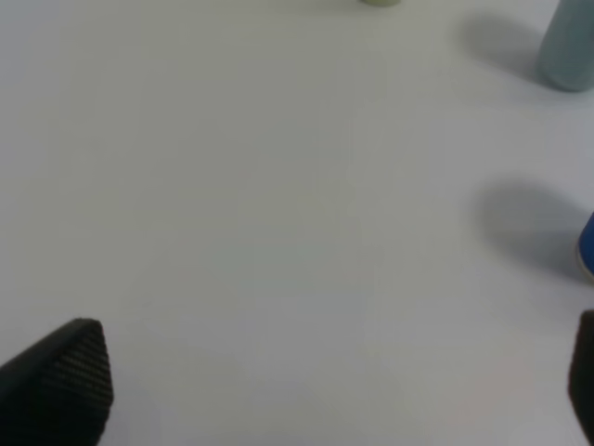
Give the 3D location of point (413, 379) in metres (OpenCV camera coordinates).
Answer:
(0.060, 0.082, 0.303)

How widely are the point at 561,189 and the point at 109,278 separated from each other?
0.984 ft

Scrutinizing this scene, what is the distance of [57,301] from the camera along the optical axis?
32.1cm

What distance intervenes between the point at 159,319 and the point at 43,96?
21.5 centimetres

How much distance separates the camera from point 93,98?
1.394 ft

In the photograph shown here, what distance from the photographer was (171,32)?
0.473m

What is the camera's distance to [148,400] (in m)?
0.289

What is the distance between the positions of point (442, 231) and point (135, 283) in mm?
193

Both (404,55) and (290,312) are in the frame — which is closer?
(290,312)

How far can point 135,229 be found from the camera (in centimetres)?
35.5

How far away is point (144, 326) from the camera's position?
1.031 ft

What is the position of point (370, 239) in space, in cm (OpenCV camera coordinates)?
(4.4, 0.8, 35.8)

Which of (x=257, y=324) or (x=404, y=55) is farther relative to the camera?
(x=404, y=55)

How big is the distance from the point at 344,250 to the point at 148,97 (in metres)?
0.197

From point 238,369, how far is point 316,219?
0.111m

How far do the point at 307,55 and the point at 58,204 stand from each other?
0.226 meters

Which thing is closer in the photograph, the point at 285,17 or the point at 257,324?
the point at 257,324

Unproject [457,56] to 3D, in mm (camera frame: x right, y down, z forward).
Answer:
(127, -140, 466)

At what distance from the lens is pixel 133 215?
36.1 cm

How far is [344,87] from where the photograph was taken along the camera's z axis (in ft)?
1.440

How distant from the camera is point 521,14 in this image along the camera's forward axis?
50.3 centimetres
